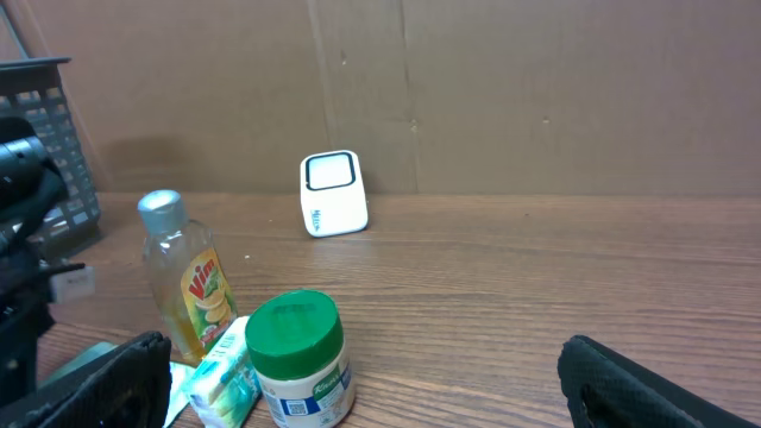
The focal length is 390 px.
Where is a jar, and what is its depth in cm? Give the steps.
Location: (294, 328)
Opposite edges: (255, 373), (346, 350)
Size in pixels = √((346 − 255)² + (373 − 350)²) = 94 px
Actual size ≈ 6.2 cm
Depth = focal length × actual size / size in pixels = 390 × 6.2 / 94 = 25.7 cm
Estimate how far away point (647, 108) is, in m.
0.501
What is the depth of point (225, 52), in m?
0.656
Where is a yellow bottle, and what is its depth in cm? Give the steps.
Location: (186, 275)
Opposite edges: (151, 285), (219, 262)
Size in pixels = √((219 − 151)² + (285 − 262)²) = 72 px
Actual size ≈ 5.8 cm
Depth = focal length × actual size / size in pixels = 390 × 5.8 / 72 = 31.4 cm
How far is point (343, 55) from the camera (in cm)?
59.4
